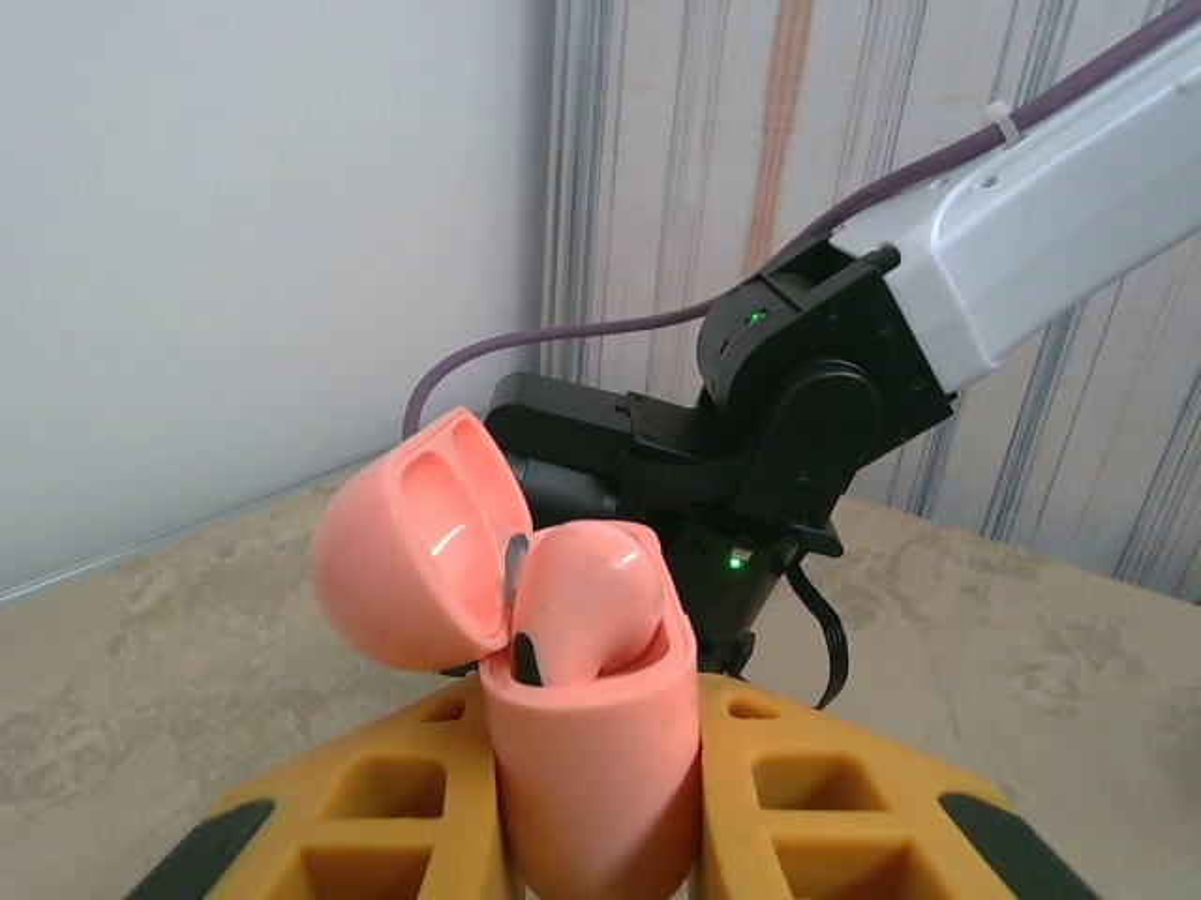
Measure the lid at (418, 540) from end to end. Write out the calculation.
Physical size ≈ 2.3 cm
Endpoints: (370, 467), (492, 651)
Apparent size = √((492 - 370)² + (651 - 467)²) = 221 px
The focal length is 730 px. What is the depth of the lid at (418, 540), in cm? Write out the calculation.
Depth = focal length × physical size / apparent size = 730 × 2.3 / 221 = 7.6 cm
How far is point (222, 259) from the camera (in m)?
0.644
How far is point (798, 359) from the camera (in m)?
0.227
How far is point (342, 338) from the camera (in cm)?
77.5
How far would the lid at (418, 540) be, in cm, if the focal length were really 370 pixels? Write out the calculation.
Depth = focal length × physical size / apparent size = 370 × 2.3 / 221 = 3.9 cm
